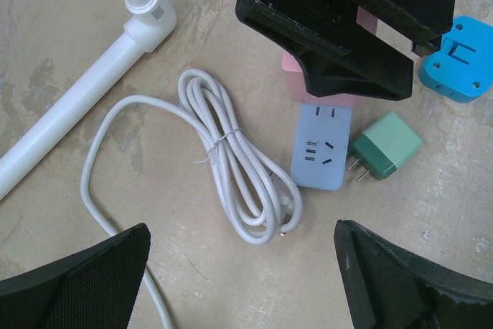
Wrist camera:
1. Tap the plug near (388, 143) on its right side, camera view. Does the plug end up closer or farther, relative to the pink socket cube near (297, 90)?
Closer
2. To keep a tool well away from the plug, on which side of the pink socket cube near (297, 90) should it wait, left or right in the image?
Left
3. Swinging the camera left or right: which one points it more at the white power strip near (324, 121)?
Right
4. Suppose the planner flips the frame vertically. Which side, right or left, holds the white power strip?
Right
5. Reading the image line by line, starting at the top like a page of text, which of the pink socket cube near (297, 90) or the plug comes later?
The plug
